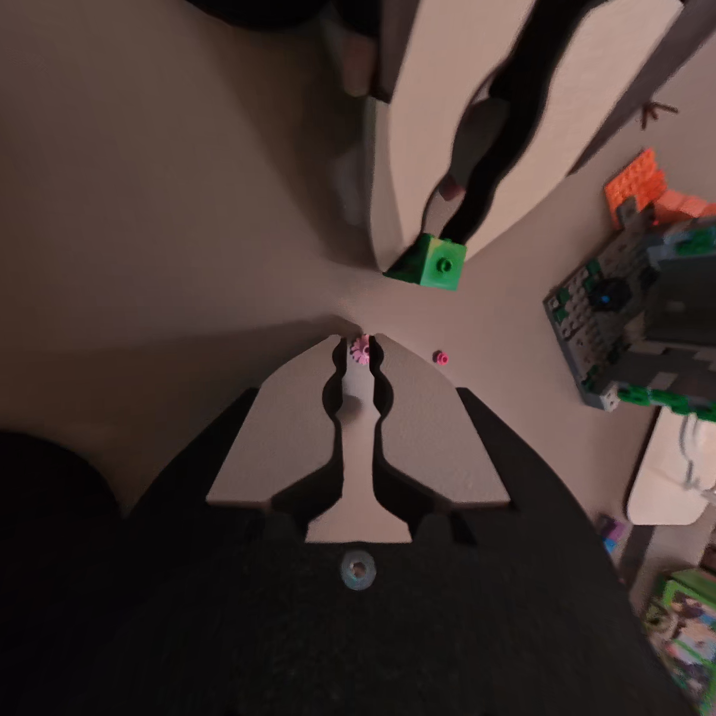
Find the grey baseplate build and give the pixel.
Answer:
[620, 310]

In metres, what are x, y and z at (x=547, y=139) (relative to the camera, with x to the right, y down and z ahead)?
(0.058, -0.067, 0.092)

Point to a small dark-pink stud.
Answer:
(440, 358)

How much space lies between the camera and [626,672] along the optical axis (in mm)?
41

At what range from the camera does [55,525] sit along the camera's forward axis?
4.01 inches

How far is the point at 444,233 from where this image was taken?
0.120 metres

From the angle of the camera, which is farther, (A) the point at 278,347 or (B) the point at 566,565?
(A) the point at 278,347

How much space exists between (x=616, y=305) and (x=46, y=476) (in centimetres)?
29.7

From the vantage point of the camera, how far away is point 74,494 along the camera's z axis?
10.7 cm

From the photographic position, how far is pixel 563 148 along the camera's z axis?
0.312 ft

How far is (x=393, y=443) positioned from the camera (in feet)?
0.250

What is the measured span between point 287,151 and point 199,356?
0.093 meters

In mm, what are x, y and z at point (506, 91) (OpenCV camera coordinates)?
(49, -88, 100)

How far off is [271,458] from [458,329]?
0.134 m

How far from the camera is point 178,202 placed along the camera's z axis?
4.50 inches

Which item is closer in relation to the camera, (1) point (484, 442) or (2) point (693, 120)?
(1) point (484, 442)

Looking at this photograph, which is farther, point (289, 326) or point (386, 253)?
point (289, 326)

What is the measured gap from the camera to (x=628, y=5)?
0.074 metres

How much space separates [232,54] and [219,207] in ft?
0.182
